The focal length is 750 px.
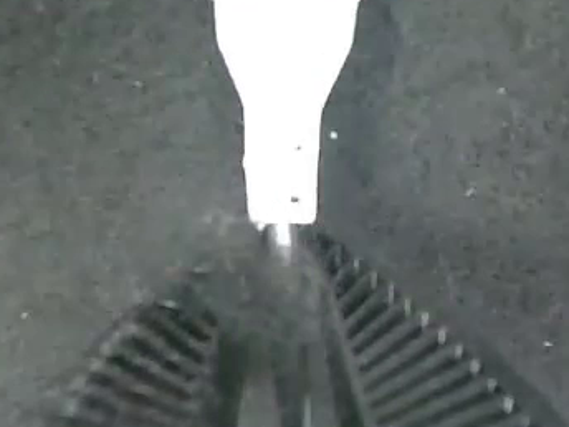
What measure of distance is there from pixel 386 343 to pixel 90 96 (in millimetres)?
64

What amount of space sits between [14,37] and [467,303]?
9.5cm

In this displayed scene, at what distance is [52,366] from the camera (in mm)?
152

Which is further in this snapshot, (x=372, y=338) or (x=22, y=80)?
(x=22, y=80)

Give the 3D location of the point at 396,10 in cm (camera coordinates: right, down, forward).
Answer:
(1.8, -3.3, 12.1)

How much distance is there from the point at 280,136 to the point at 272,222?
14 millimetres

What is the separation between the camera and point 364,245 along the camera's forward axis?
0.141m

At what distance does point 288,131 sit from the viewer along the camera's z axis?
11.3 centimetres

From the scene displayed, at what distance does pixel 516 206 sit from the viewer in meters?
0.137

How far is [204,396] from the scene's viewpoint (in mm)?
98

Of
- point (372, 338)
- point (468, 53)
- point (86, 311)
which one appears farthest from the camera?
point (86, 311)

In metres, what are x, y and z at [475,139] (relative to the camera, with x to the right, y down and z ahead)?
(0.034, -0.013, 0.131)

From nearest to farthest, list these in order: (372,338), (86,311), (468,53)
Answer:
(372,338) < (468,53) < (86,311)

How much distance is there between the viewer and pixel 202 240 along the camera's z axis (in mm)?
140

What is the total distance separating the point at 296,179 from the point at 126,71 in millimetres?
35

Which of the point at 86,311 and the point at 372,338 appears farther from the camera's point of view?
the point at 86,311

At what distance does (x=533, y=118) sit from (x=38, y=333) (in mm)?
100

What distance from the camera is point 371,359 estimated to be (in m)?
0.100

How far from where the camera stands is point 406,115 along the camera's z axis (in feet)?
0.424

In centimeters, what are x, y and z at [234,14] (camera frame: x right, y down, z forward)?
(-0.7, -2.9, 10.7)

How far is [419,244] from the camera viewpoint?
14.1 cm

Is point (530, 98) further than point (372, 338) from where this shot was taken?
Yes
